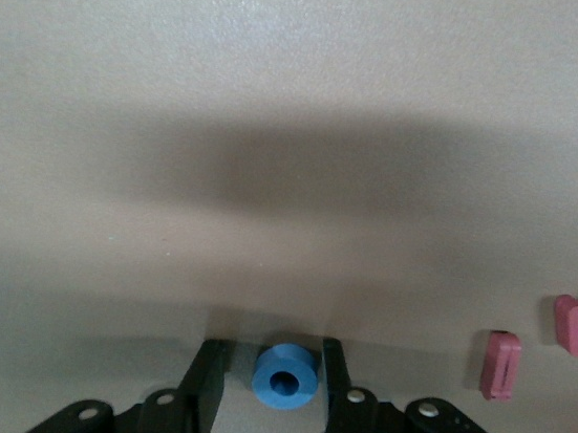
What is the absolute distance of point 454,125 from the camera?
0.422 ft

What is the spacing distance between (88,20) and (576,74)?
149mm

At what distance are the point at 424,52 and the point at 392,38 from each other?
0.011 m

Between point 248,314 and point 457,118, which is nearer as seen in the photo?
point 457,118

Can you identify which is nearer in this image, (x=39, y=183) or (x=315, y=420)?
(x=39, y=183)

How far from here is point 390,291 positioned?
148mm

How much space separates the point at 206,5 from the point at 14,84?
64 millimetres

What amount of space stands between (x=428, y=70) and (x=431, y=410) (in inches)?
3.84

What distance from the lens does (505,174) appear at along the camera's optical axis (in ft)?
0.438

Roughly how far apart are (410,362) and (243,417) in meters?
0.071

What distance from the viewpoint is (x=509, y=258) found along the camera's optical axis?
144 mm

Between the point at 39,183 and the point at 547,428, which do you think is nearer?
the point at 39,183

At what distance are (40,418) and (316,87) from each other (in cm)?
16.9

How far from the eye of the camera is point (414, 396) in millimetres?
164

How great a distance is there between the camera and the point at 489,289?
0.485ft

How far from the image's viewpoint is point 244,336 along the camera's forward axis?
6.08 inches

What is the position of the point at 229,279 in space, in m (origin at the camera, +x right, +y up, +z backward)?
(-0.021, -0.022, -0.146)

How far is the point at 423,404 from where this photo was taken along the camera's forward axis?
0.110 meters

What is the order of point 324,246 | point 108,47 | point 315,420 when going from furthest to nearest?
1. point 315,420
2. point 324,246
3. point 108,47

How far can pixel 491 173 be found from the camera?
0.438 ft

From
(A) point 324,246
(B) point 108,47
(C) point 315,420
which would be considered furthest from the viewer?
(C) point 315,420

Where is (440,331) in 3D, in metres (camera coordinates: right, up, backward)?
(0.058, -0.044, -0.154)

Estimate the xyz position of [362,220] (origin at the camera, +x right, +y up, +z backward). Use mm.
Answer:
(25, -1, -139)
